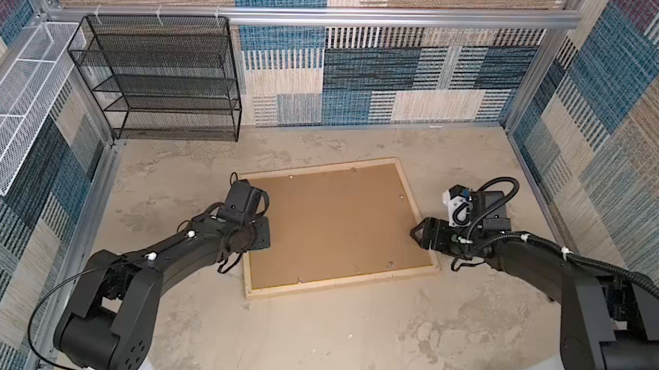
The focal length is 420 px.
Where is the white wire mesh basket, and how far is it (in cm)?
(37, 75), 87.3 cm
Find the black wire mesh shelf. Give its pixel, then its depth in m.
(151, 77), 1.124 m
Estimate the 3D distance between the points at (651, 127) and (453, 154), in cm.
45.4
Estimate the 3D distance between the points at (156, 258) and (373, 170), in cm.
72.4
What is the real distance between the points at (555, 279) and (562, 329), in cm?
6.9
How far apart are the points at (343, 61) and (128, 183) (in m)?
0.660
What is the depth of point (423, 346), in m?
0.848
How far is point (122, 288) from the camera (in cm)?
51.5
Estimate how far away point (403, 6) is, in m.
0.986
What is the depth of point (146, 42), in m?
1.042
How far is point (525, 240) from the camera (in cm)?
64.8
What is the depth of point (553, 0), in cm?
98.1
